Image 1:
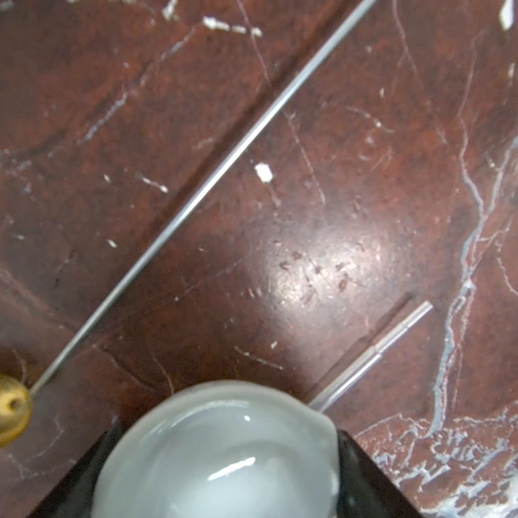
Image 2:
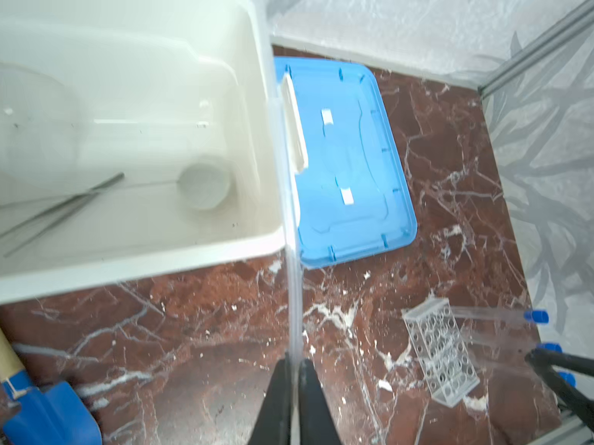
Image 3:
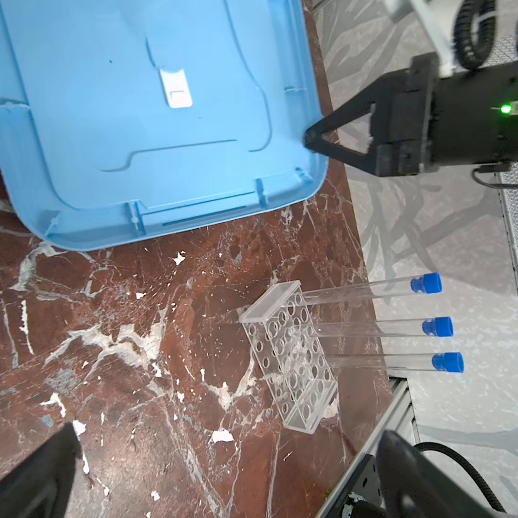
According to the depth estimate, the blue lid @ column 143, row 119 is 23.4 cm from the camera.
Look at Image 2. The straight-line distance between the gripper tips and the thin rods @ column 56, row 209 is 35.4 cm.
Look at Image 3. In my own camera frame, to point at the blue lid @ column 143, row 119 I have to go up.
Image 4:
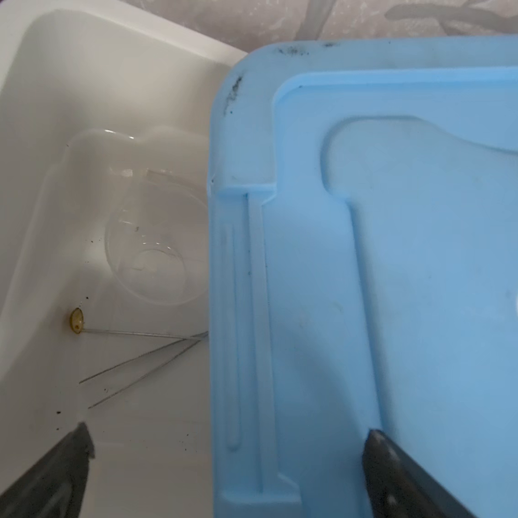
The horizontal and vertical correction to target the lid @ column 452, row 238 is 8.6 cm right and 4.7 cm up.
